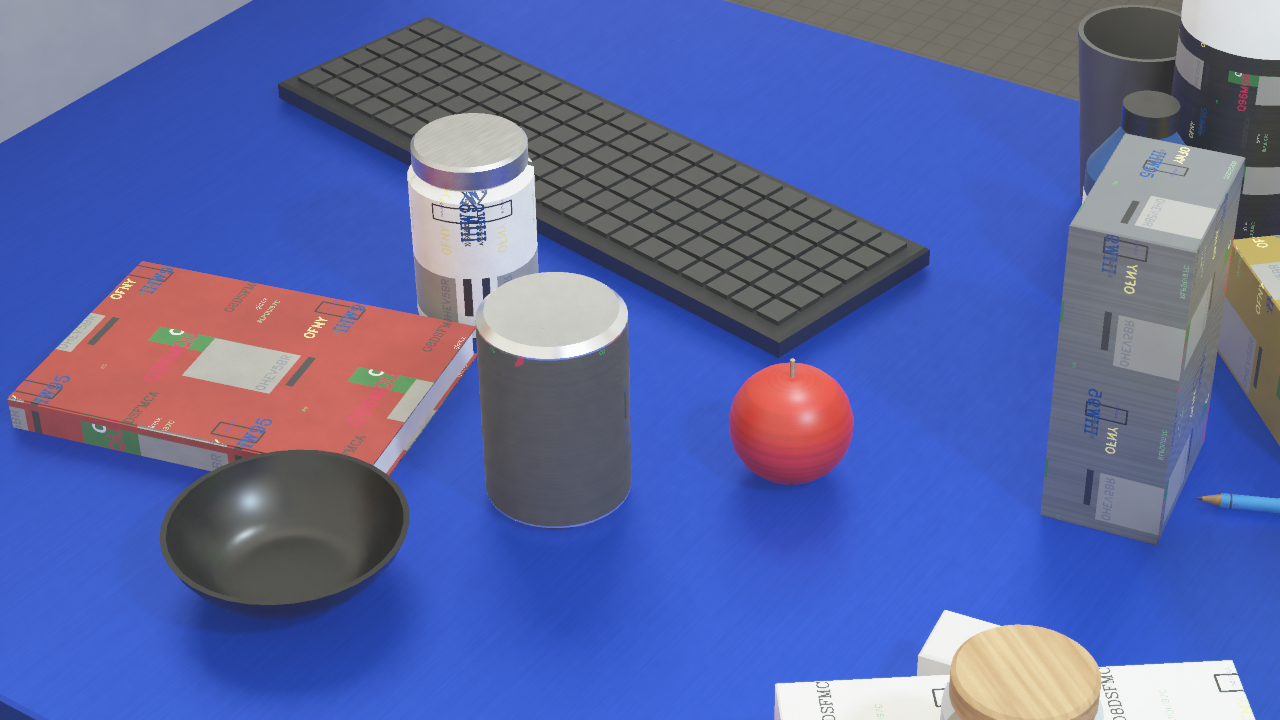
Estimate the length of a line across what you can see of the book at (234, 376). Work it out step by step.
Physical span ≈ 21.0 cm
Edge pixels: (61, 343), (432, 415)
Span in the image = sqrt((432 - 61)^2 + (415 - 343)^2) = 378 px
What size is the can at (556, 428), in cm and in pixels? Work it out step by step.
Physical span ≈ 12.7 cm
Edge pixels: (549, 272), (562, 528)
Span in the image = sqrt((562 - 549)^2 + (528 - 272)^2) = 256 px
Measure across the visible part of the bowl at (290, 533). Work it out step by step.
Physical span ≈ 11.8 cm
Edge pixels: (163, 555), (409, 514)
Span in the image = sqrt((409 - 163)^2 + (555 - 514)^2) = 249 px
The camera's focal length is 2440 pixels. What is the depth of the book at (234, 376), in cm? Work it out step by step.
Depth = focal length * physical span / span in the image = 2440 * 21.0 / 378 = 135.6 cm
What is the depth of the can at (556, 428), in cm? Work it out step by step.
Depth = focal length * physical span / span in the image = 2440 * 12.7 / 256 = 121.0 cm
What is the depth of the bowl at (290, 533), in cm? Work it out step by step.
Depth = focal length * physical span / span in the image = 2440 * 11.8 / 249 = 115.6 cm
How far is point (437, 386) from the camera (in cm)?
130.1
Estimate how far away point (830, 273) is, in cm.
137.7
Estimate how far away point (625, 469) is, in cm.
122.0
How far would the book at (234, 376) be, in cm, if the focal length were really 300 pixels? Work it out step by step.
Depth = focal length * physical span / span in the image = 300 * 21.0 / 378 = 16.7 cm
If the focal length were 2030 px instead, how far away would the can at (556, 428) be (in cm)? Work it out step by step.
Depth = focal length * physical span / span in the image = 2030 * 12.7 / 256 = 100.7 cm
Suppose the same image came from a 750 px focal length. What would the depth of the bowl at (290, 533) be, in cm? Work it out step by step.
Depth = focal length * physical span / span in the image = 750 * 11.8 / 249 = 35.5 cm
